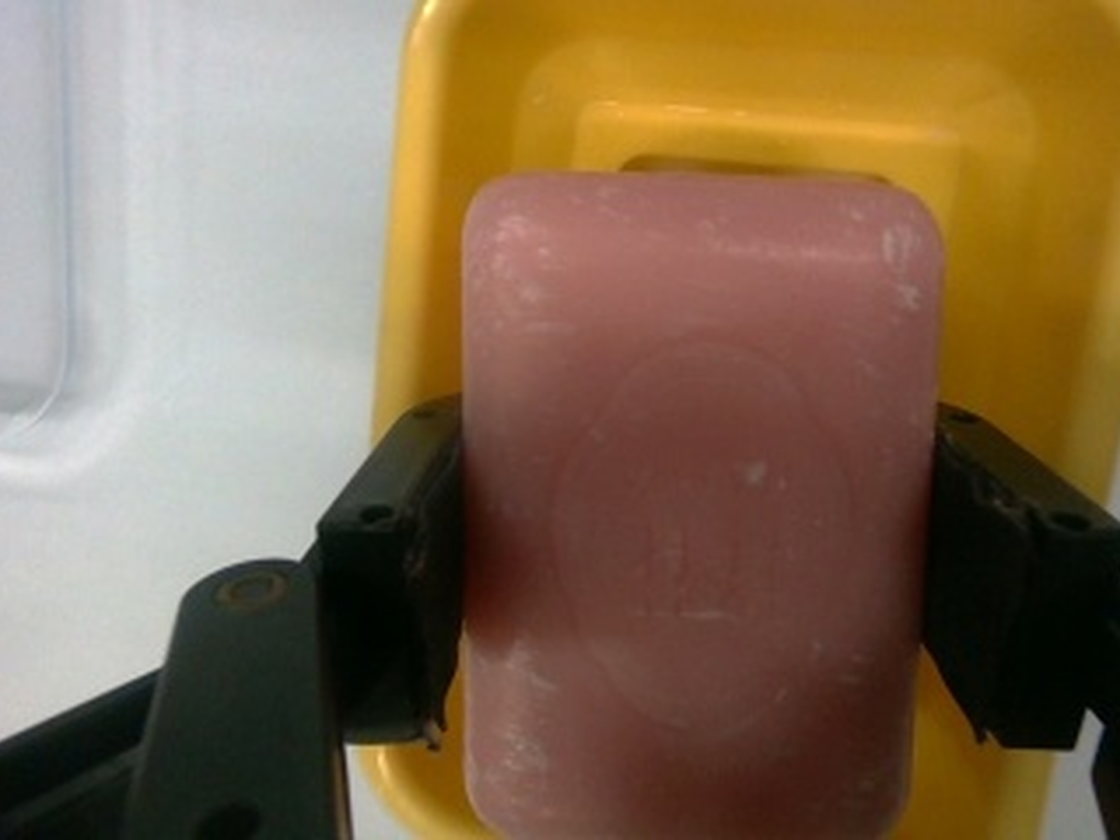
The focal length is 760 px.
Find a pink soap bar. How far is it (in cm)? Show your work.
Location: (705, 306)
Opposite edges: (467, 507), (925, 507)
Span in the image = 925 - 467 = 458 px
Real span ≈ 4.5 cm
Depth = focal length · real span / span in the image = 760 · 4.5 / 458 = 7.5 cm
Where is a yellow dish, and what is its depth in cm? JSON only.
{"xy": [1013, 106], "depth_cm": 10.1}
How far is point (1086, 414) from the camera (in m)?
0.090
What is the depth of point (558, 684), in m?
0.076
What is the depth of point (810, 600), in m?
0.073
